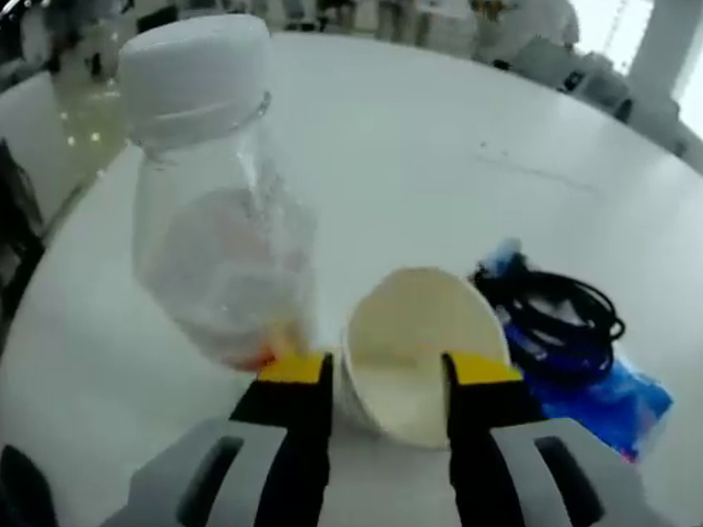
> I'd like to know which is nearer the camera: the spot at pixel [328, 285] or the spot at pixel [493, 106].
The spot at pixel [328, 285]
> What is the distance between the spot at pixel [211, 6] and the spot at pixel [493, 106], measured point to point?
101.1in
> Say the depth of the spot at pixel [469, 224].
10.5in
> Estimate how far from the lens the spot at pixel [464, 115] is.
16.0in
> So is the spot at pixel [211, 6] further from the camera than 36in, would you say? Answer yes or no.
Yes
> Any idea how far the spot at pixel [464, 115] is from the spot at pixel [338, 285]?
14.2in
